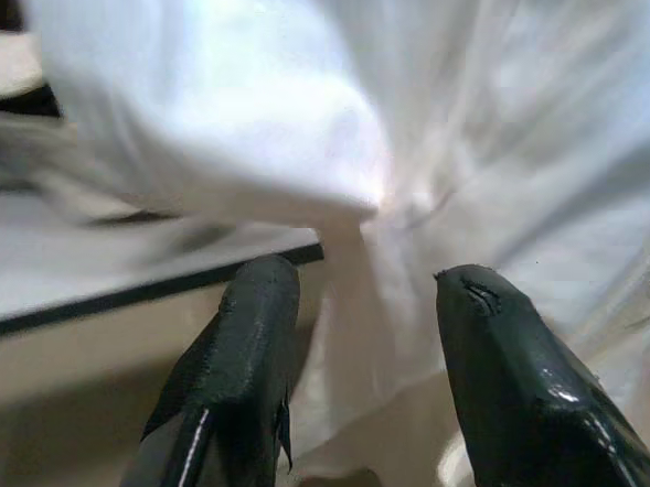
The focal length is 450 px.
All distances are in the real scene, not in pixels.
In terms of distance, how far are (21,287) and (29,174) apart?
104 mm

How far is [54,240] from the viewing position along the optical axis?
12.18 inches

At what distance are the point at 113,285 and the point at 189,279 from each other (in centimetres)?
4.5

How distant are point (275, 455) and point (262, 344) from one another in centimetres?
2.4

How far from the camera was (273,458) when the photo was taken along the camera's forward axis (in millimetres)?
75

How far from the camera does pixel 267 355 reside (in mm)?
65

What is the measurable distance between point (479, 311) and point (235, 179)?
0.246 ft

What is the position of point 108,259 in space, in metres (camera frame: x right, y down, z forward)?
(-0.143, 0.011, 0.297)

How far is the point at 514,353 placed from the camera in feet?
0.214

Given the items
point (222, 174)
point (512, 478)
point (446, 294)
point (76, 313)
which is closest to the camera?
point (512, 478)

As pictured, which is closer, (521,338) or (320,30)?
(521,338)

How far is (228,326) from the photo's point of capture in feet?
0.221

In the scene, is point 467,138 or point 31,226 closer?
point 467,138

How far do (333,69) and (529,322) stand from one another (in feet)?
0.357

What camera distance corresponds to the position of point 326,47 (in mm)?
145

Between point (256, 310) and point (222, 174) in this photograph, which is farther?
point (222, 174)

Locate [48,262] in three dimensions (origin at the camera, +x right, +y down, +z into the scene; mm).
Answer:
(-181, 13, 292)

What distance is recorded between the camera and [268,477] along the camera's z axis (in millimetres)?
71

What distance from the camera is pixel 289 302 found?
0.077m

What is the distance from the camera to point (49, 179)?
1.073ft

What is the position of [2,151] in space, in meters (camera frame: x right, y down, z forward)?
(-0.236, -0.067, 0.328)

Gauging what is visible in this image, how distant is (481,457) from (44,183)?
35.6 centimetres

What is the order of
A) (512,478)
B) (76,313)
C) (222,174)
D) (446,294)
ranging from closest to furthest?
(512,478)
(446,294)
(222,174)
(76,313)
